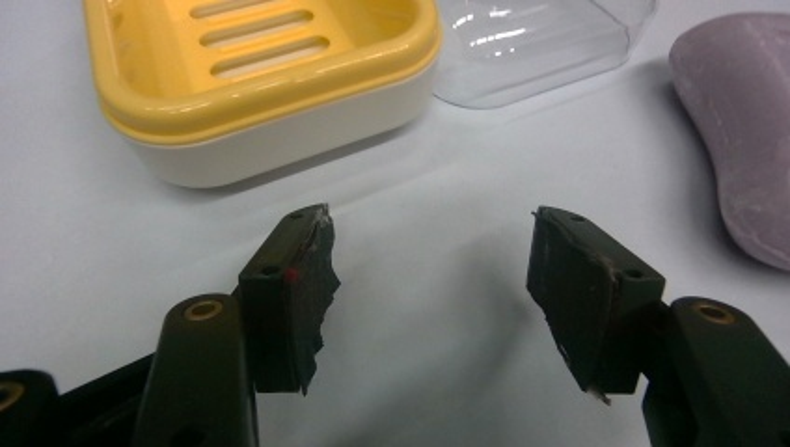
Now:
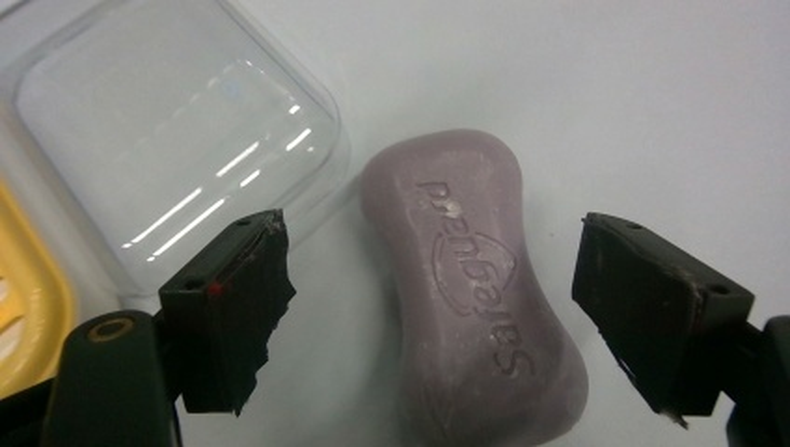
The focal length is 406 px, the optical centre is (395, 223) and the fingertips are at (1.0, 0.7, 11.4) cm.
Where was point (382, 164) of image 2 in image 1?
[726, 23]
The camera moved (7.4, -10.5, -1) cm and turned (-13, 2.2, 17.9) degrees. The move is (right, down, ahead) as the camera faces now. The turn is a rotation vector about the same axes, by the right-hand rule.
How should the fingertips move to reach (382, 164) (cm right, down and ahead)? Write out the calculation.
Same point in image 1: (726, 23)
Lens distortion: small
With the camera's turn undone = (726, 23) rotated by (13, -2.2, -17.9) degrees = (656, -211)
Parallax in y = -211 - 164 = -375 px
Pixels from centre = -211 - 223 = -434 px
Depth = (focal length · move down - pixels from centre · move ahead) / parallax = (406 · (-10.5) - (-434) · (-1)) / (-375) = (-4263 - 434) / (-375) = -4697 / (-375) = 12.5 cm
Right of the camera = (x - centre x) · depth / focal length = (382 - 395) · 12.5 / 406 = -0.4 cm
Down from the camera = (y - centre y) · depth / focal length = (164 - 223) · 12.5 / 406 = -1.8 cm
Offset = (right, down, depth) - fingertips = (-0.4, -1.8, 12.5) - (1.0, 0.7, 11.4) = (-1.4, -2.5, 1.1) cm
Between the fingers? no
